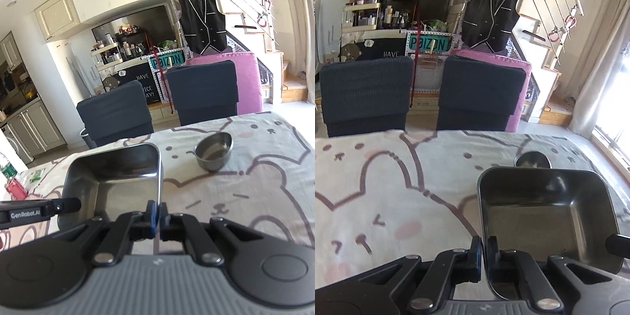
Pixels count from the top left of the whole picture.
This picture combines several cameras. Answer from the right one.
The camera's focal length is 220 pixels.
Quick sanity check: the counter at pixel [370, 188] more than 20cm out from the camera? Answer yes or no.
yes
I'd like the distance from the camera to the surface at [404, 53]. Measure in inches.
Roughly 66.4in.
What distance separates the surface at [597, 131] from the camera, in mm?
Roughly 2607mm.
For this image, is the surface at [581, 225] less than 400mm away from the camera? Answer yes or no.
yes
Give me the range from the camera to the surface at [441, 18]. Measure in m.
It's 1.887m away.
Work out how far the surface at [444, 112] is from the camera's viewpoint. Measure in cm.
The depth is 103.8cm.
